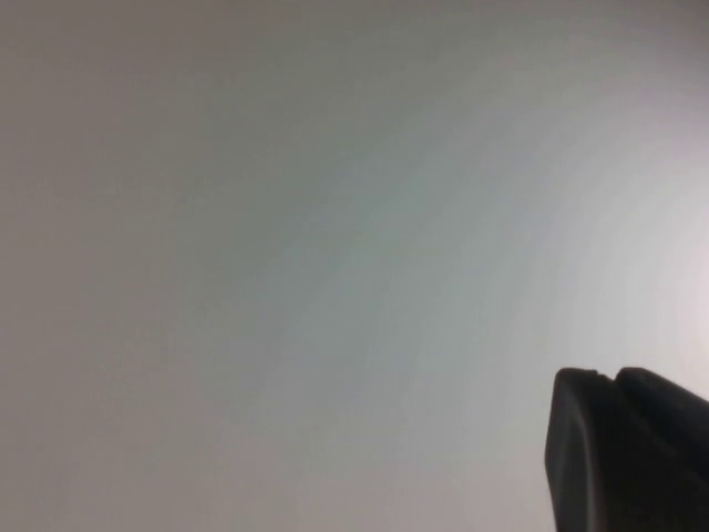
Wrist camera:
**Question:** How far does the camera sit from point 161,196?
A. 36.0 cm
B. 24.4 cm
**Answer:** A

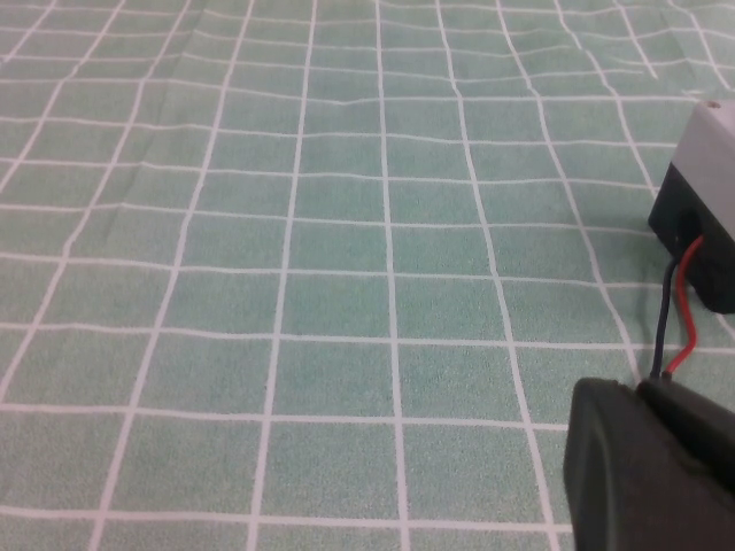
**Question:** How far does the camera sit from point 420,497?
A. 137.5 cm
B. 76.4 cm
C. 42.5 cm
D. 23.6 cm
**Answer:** D

